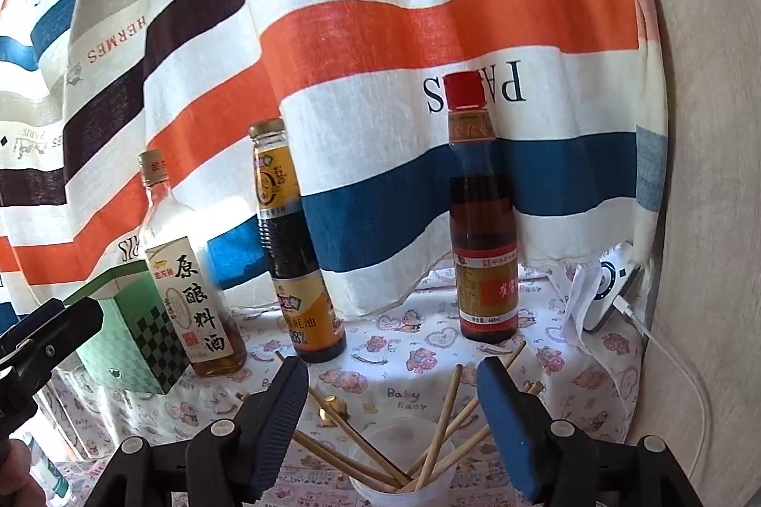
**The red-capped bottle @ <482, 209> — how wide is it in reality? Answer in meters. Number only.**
0.06

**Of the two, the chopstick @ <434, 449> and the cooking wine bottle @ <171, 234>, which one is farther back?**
cooking wine bottle

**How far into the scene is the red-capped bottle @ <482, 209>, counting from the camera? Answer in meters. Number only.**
0.28

